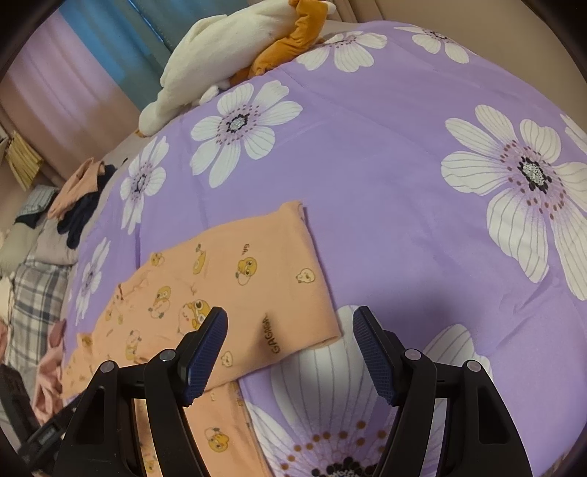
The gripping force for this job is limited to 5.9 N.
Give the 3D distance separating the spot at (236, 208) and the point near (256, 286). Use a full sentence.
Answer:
distance from the spot at (236, 208) to the point near (256, 286) is roughly 12.4 cm
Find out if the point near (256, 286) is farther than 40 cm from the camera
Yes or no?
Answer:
No.
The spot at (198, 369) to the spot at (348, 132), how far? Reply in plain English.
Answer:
Straight-line distance, the spot at (198, 369) to the spot at (348, 132): 29.5 cm.
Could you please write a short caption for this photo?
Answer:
A peach patterned garment lies on a floral bed sheet in front of a gripper.
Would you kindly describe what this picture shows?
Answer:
Black gripper fingers are held over a bed with a purple sheet printed with white flowers, where a peach-coloured garment with small printed figures is spread out, with a white and orange plush-looking item and other fabrics further back.
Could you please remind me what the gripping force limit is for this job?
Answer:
The gripping force limit is 5.9 N.
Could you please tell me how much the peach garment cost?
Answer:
I'm afraid the photo can't tell me what the garment cost.
